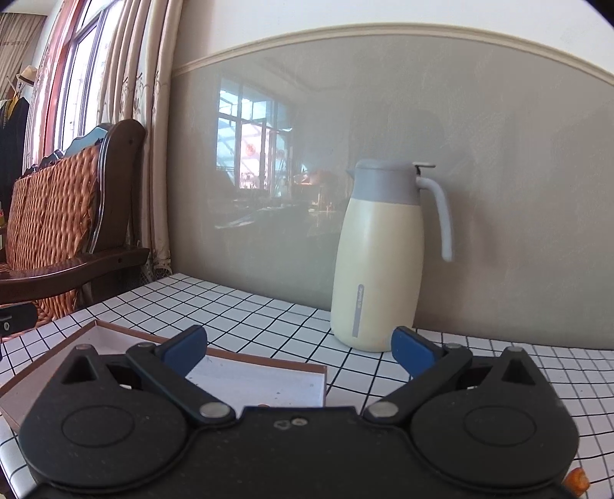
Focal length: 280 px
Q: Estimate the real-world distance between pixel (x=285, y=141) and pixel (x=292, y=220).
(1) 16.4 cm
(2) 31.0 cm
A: (1)
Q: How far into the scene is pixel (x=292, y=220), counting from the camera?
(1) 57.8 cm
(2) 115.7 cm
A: (1)
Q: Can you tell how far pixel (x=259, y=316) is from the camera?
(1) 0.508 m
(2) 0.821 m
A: (1)
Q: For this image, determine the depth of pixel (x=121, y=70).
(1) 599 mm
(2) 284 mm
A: (1)
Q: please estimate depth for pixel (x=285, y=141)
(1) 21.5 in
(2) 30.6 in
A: (1)
